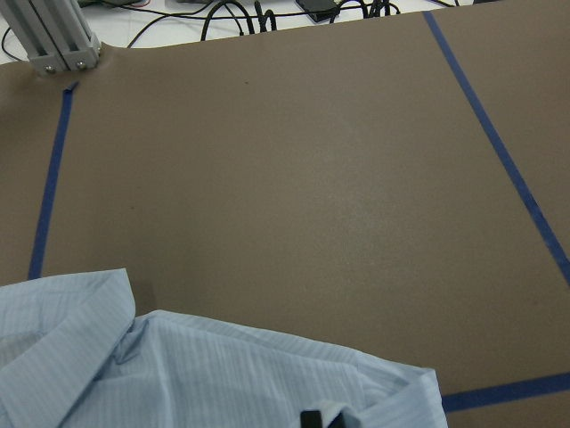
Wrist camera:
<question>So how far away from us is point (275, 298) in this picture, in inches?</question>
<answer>About 11.8 in.</answer>
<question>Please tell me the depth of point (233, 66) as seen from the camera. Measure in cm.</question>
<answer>Point (233, 66) sits about 44.0 cm away.</answer>
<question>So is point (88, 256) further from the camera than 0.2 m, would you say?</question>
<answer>yes</answer>
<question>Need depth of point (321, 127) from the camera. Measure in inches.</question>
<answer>About 15.3 in.</answer>
